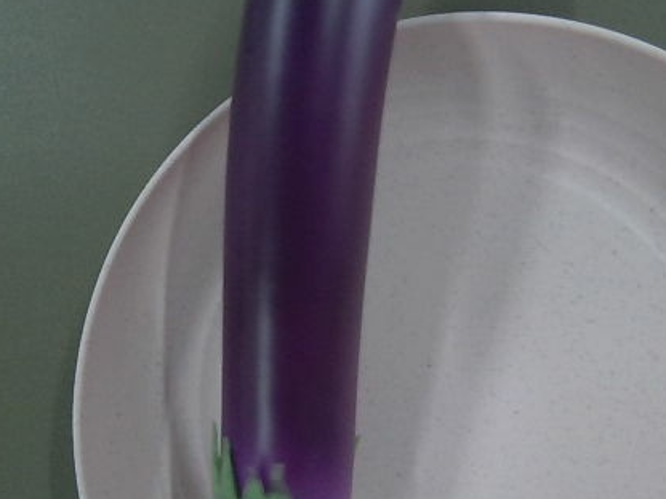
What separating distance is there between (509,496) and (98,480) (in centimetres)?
12.2

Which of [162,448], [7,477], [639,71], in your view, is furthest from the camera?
[7,477]

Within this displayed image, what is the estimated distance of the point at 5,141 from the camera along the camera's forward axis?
27.0 cm

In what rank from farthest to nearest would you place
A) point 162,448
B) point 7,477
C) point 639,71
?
1. point 7,477
2. point 162,448
3. point 639,71

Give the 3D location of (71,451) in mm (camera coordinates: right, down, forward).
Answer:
(-90, 70, 255)

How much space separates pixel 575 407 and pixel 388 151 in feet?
0.317

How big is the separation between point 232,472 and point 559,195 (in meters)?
0.130

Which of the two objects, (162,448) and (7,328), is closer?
(162,448)

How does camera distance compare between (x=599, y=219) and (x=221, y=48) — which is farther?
(x=221, y=48)

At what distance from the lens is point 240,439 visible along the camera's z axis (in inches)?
8.69

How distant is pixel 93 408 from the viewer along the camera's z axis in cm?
22.3

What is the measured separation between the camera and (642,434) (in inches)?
8.83

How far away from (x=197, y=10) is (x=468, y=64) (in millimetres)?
102

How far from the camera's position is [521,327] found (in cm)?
23.3

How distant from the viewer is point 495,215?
237 mm

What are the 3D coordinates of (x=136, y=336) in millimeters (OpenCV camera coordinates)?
(-62, 27, 232)

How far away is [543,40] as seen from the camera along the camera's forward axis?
8.72 inches

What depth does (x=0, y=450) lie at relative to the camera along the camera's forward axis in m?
0.258

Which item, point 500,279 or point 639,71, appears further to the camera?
point 500,279

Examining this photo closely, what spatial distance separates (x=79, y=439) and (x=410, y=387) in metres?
0.101

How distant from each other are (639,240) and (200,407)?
0.145 metres

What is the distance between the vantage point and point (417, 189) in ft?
0.791

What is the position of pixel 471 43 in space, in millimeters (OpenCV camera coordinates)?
(42, -63, 227)
